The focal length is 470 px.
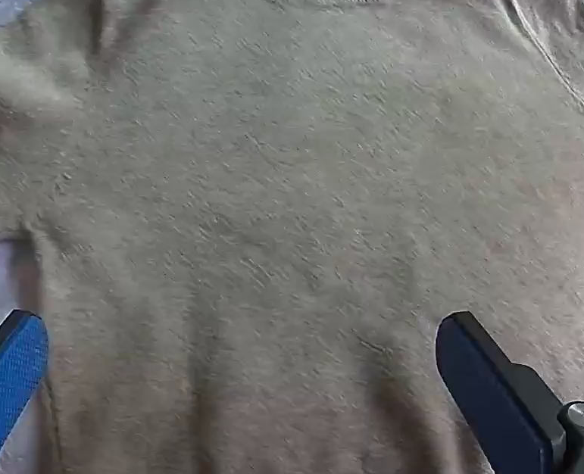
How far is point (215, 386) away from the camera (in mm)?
202

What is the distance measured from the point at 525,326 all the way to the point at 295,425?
0.12 m

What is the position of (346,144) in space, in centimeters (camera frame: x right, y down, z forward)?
(2.9, -4.7, 23.7)

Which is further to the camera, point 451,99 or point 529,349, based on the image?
point 451,99

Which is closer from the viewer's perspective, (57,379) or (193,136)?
(57,379)

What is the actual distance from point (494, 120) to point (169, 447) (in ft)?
0.80

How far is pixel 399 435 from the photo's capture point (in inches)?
7.70

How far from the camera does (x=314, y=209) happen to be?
228mm

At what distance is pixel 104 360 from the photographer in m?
0.20

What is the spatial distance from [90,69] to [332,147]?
0.468 ft

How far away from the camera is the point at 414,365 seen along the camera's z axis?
205 mm

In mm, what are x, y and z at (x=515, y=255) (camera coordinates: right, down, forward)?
(117, 12, 225)

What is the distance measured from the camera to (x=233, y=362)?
20.6 centimetres

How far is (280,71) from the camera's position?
24.2 centimetres

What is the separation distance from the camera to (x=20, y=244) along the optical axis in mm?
221

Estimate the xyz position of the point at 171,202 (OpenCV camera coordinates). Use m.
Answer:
(-0.059, -0.016, 0.222)

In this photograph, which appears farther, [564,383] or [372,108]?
[372,108]

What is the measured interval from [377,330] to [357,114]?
0.11m

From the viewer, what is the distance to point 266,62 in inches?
9.54

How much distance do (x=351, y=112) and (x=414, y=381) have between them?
0.14 meters

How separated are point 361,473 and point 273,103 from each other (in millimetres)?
188
